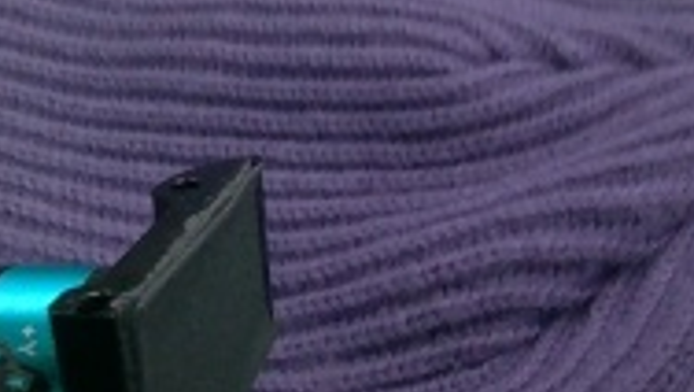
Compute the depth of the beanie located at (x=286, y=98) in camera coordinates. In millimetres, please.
145 millimetres.
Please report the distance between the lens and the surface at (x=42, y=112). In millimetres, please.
150 millimetres.
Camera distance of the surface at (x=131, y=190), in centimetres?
13.9 centimetres.
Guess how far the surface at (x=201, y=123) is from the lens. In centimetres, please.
14.6 centimetres.
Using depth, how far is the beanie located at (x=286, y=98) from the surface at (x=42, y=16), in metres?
0.052 metres.
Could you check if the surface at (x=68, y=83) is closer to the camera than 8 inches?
Yes.
